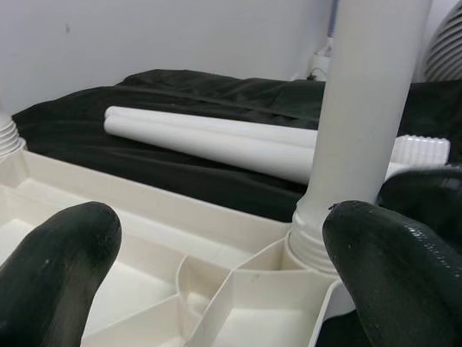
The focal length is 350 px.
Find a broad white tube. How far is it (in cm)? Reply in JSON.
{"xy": [381, 22], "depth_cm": 15.1}
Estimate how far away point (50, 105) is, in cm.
54.6
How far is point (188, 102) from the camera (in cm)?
54.7
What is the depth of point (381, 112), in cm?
17.2
